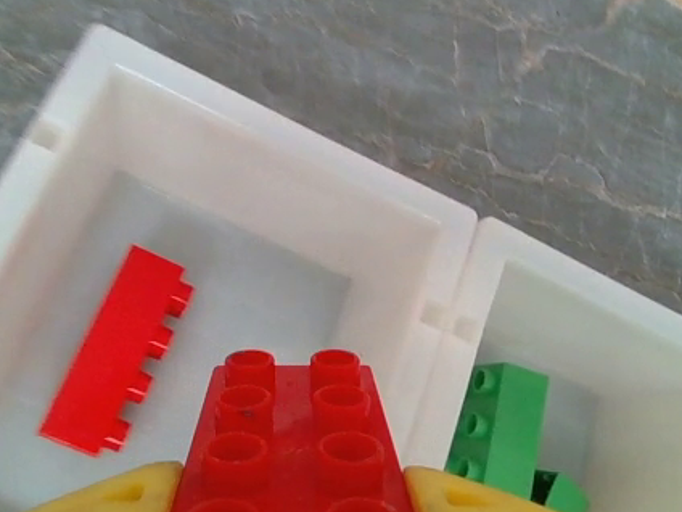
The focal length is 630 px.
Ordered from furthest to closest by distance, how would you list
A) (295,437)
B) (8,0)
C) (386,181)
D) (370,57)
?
(370,57) > (8,0) > (386,181) > (295,437)

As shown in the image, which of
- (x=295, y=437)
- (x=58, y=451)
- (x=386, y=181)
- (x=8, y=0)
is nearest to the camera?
(x=295, y=437)

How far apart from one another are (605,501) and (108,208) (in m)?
0.22

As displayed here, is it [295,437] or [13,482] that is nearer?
[295,437]

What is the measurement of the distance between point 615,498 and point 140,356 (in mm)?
185

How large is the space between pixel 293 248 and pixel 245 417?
15.2 centimetres

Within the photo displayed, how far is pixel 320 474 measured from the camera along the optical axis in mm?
81

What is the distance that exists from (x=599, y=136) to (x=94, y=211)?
0.781ft

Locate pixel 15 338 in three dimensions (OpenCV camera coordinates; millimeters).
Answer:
(-103, 26, 192)

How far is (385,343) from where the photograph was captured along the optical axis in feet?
0.60

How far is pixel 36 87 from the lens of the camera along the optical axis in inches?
9.12

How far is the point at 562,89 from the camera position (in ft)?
1.03

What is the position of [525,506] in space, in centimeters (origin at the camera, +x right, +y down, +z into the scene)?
(2.2, 3.1, 7.8)

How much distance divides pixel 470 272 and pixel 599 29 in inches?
8.52

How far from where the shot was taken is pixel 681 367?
211mm

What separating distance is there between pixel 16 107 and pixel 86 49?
86mm

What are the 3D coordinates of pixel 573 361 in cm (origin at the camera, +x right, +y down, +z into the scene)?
(8.7, 4.0, 24.0)

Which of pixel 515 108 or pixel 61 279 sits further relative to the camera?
pixel 515 108

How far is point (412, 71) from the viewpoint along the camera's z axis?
28.8 cm

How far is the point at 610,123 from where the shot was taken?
32.0 centimetres

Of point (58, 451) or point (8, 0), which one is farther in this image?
point (8, 0)

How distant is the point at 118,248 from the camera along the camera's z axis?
0.22m

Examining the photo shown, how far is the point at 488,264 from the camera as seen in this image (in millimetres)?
183
